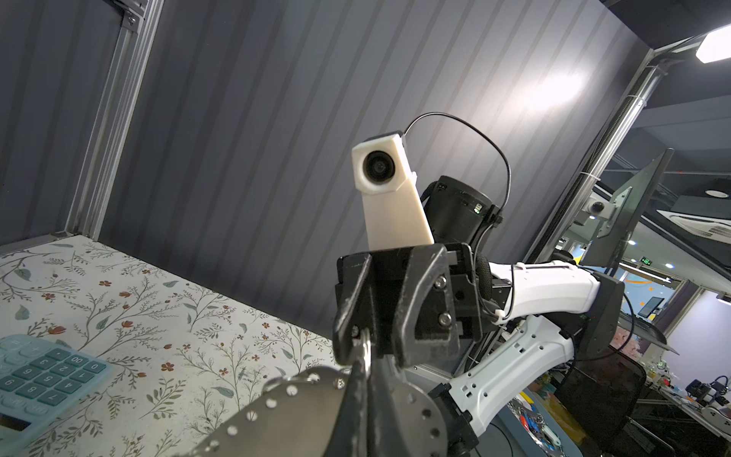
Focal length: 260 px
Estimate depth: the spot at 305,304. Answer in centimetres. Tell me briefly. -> The z-distance from the camera to the spot at 305,304 is 67.4 centimetres.
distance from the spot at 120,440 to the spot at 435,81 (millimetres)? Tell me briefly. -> The Euclidean distance from the spot at 120,440 to the spot at 435,81 measures 749 millimetres.
